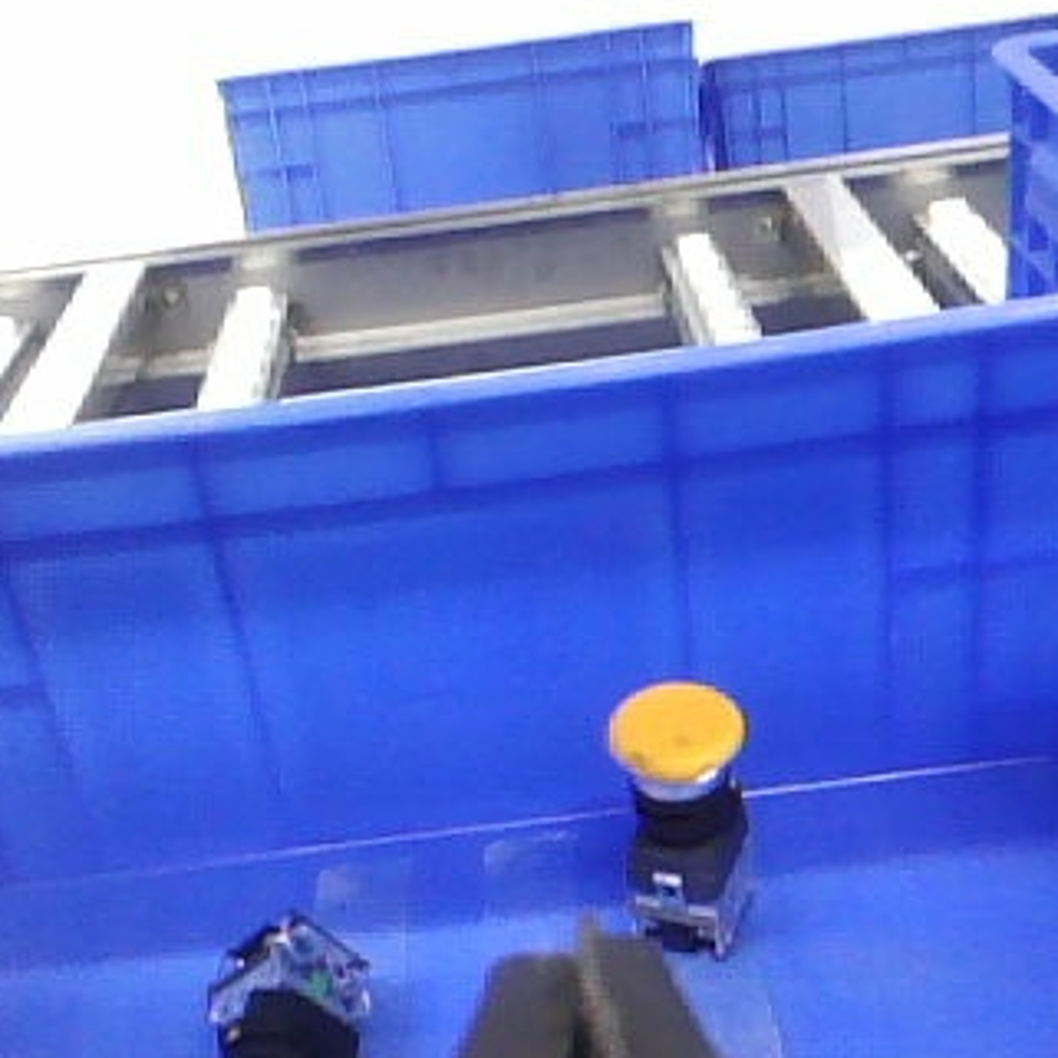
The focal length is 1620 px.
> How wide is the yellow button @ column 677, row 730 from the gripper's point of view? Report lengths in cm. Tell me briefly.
About 3.7 cm across.
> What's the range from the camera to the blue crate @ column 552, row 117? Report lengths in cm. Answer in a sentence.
I'd say 148.4 cm.
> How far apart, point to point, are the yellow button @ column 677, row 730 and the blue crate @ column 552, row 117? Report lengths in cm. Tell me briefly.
About 113.9 cm.
